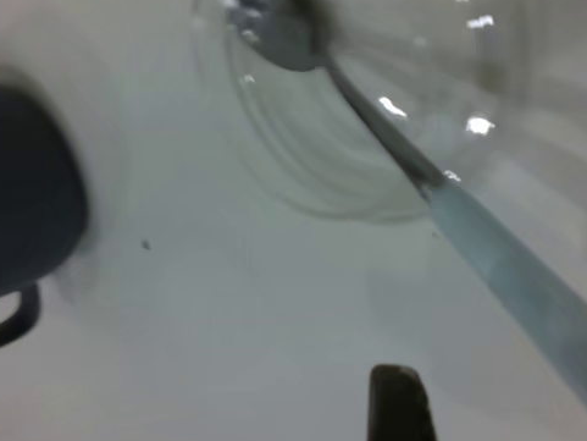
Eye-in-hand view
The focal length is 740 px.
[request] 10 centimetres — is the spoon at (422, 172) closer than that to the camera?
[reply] No.
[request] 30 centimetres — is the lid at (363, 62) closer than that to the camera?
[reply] Yes.
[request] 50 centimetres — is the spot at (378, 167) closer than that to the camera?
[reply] Yes.
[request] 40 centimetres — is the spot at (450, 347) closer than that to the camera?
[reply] Yes.
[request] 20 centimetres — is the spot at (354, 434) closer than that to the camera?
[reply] No.
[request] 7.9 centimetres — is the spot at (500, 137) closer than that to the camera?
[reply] No.
